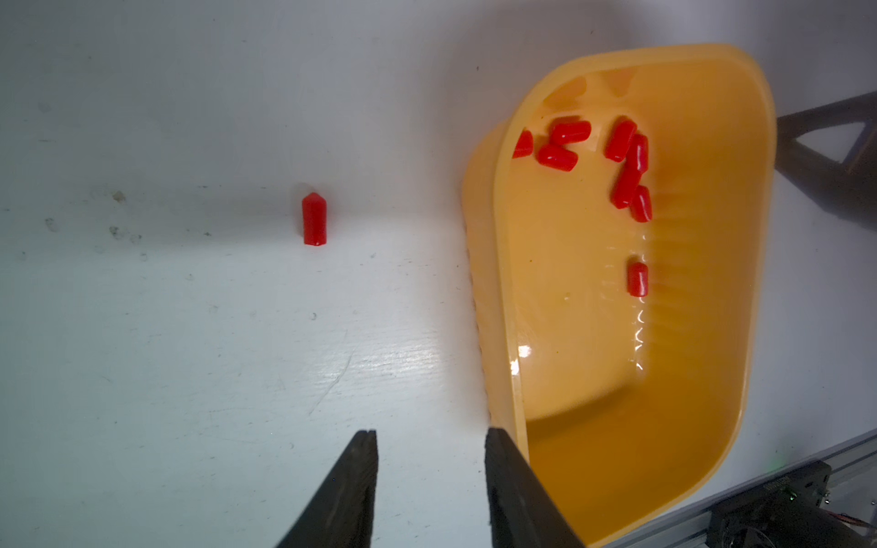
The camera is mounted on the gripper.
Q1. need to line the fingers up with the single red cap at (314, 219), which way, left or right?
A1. In the photo, the single red cap at (314, 219) is found to the left of the gripper.

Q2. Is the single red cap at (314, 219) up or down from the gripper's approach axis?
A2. In the gripper's own frame, pointing straight at the single red cap at (314, 219) requires the gripper to move up.

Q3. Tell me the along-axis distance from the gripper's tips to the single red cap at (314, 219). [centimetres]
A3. The forward offset of the single red cap at (314, 219) from the gripper's fingertips along the gripper's pointing direction is 8.7 centimetres.

